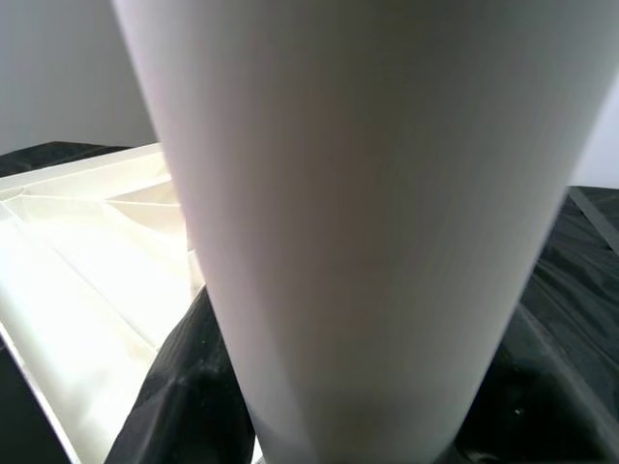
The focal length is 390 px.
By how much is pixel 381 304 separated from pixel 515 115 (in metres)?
0.03

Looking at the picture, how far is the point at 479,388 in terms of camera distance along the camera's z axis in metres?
0.06

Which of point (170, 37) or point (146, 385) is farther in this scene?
point (146, 385)

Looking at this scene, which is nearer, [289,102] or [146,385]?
[289,102]

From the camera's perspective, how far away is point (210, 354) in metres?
0.06

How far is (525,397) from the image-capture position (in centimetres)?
5.8

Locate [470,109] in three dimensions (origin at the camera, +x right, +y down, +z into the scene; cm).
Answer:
(1.6, -1.2, 3.9)

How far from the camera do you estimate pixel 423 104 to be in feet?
0.13

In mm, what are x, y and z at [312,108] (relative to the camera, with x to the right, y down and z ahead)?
(0, -12, 39)

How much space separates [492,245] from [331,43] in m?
0.03

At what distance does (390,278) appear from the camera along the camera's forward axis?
1.90 inches

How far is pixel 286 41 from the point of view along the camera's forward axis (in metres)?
0.04

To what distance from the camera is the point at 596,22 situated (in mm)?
38

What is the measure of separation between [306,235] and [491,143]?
0.02m

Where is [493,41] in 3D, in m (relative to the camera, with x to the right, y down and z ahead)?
(0.017, -0.018, 0.037)

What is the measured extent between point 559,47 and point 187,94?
0.04 m

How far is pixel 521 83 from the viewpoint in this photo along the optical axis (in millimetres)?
39

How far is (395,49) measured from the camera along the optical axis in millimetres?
36

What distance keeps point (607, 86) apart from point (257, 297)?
0.05 metres
